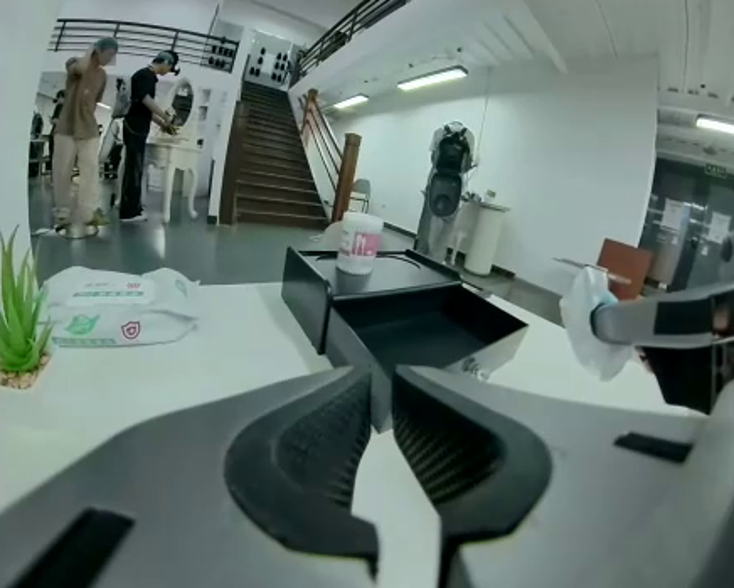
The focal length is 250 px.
**Question:** Checking: how far is the spot at column 559, row 203 from my camera right now in feet? No need to be exact.
**Answer:** 7

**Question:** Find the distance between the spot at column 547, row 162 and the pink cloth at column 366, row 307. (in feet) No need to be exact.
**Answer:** Pink cloth not visible.

**Question:** Figure out whether the spot at column 591, row 203 or the spot at column 293, row 292 is nearer the camera.
**Answer:** spot at column 293, row 292

**Question:** Which of the two, the packet or the spot at column 236, row 32, is further from the camera?
**Answer:** spot at column 236, row 32

